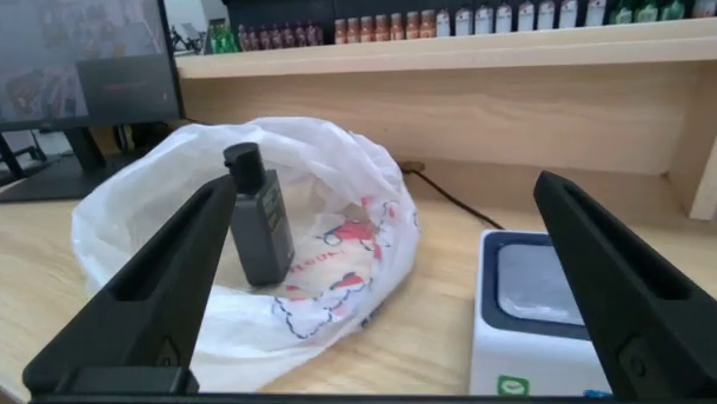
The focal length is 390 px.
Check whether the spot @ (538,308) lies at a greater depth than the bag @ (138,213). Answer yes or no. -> No.
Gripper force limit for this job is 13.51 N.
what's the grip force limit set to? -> 13.51 N
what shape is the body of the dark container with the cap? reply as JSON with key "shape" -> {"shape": "rectangular"}
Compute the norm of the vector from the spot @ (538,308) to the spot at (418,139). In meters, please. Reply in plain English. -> Straight line: 0.409 meters.
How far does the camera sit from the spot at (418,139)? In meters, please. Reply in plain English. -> I'd say 0.615 meters.
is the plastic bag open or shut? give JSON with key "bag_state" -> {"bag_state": "open"}
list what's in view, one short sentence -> A black bottle in a white plastic bag, a white device with a dark-framed panel, a monitor, a cable, a wooden shelf with rows of small bottles or cans, and two black gripper fingers.
